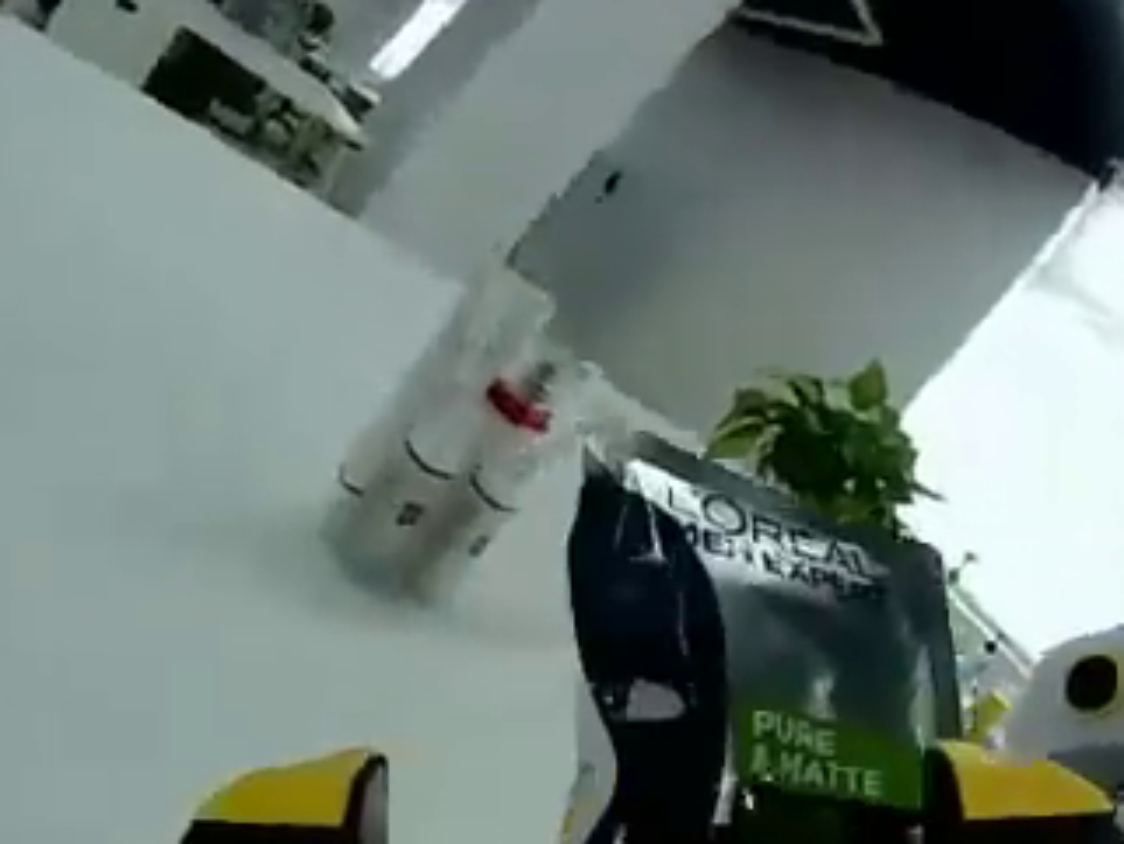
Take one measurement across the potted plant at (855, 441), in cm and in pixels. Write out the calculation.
Physical size ≈ 32.2 cm
Endpoints: (750, 386), (914, 473)
Size in the image = sqrt((914 - 750)^2 + (473 - 386)^2) = 186 px
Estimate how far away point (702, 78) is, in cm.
372.4
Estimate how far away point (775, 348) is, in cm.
295.7
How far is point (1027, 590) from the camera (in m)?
2.182
